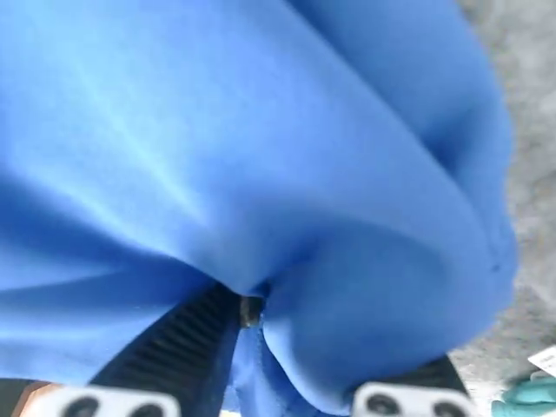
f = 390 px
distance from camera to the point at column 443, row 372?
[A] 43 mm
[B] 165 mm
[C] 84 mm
C
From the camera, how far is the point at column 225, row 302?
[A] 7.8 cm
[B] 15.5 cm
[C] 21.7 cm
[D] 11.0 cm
D
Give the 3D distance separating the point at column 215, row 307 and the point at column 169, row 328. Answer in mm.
15 mm
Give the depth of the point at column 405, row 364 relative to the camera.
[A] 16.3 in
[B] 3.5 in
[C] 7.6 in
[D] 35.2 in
B
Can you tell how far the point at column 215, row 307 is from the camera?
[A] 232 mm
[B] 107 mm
B
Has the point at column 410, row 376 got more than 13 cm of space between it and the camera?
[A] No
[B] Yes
A
